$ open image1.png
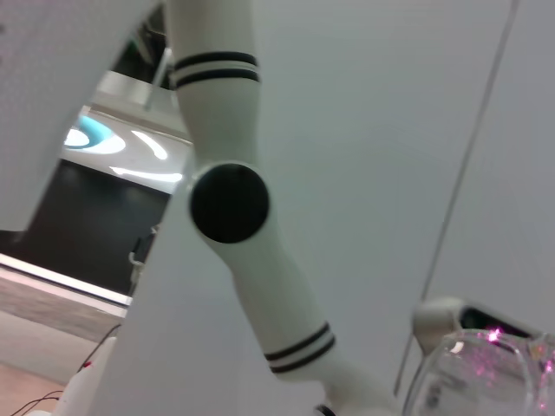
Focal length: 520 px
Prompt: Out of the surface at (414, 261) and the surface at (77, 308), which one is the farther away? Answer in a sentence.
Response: The surface at (77, 308) is further.

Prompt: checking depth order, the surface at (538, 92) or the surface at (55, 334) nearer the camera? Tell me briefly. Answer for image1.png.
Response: Going with the surface at (538, 92).

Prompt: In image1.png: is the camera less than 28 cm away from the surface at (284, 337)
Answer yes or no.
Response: no

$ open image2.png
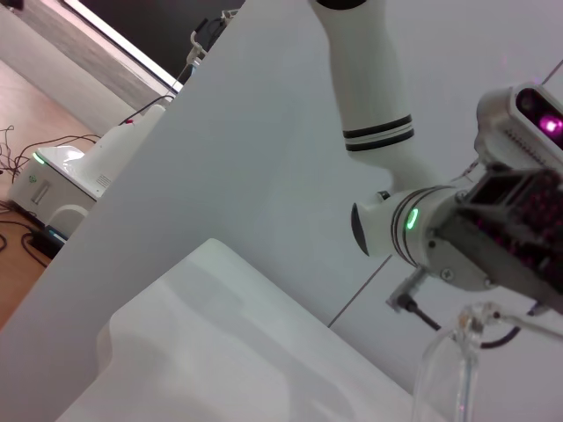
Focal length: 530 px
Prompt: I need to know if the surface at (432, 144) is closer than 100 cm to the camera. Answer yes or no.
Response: yes

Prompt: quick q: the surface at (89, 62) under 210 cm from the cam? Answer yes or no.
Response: no

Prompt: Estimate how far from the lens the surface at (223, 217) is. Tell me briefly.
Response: Roughly 75.9 cm from the viewpoint.

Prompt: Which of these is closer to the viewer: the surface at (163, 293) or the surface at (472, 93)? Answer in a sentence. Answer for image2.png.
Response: The surface at (163, 293) is the nearer one.

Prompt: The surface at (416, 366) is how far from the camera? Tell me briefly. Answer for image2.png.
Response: 76.7 cm or so.

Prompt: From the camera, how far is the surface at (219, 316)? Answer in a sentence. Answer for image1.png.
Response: The camera is 70.3 cm from the surface at (219, 316).

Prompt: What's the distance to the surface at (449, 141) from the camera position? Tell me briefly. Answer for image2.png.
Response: Estimated at 71.0 cm.

